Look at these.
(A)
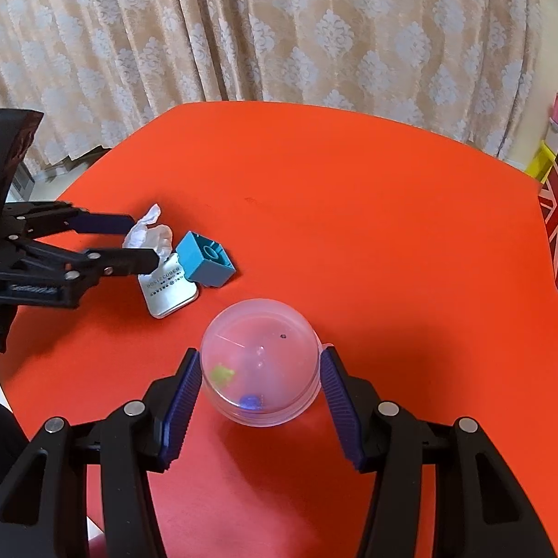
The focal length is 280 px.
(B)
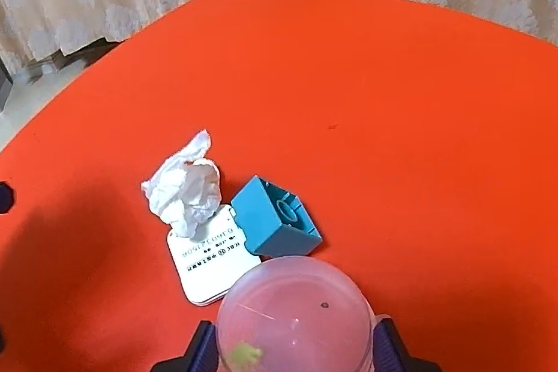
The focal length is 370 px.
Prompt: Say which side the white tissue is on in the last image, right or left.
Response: left

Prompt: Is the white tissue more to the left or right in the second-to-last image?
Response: left

